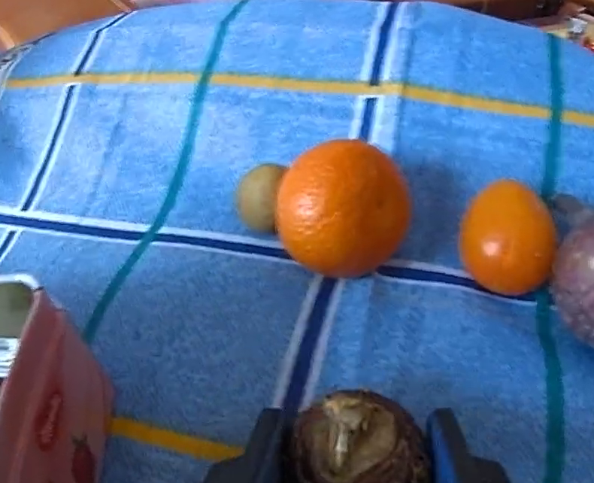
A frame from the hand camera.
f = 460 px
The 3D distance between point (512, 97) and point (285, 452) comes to 162 millimeters.
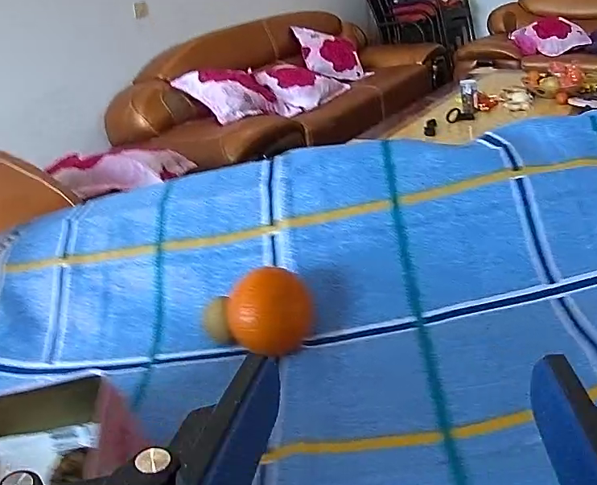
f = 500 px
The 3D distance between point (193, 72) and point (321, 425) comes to 2424 millimeters.
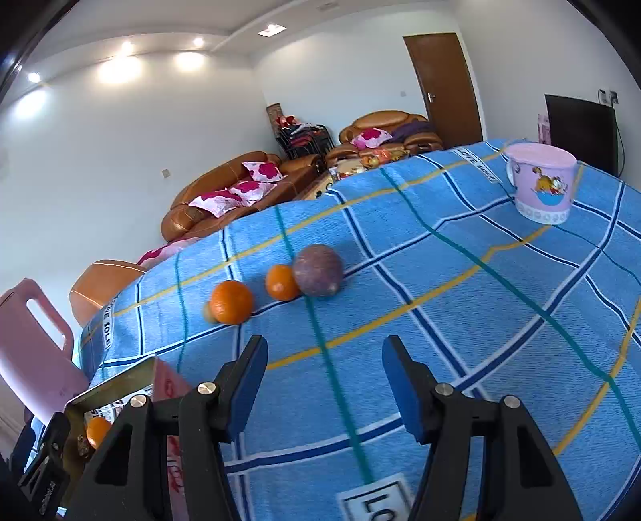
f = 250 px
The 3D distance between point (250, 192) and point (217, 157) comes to 1055 millimeters.
